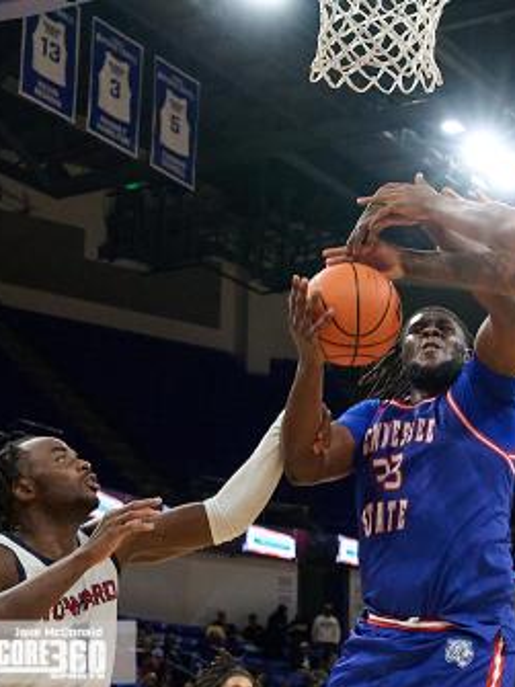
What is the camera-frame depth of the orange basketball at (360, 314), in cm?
409.8
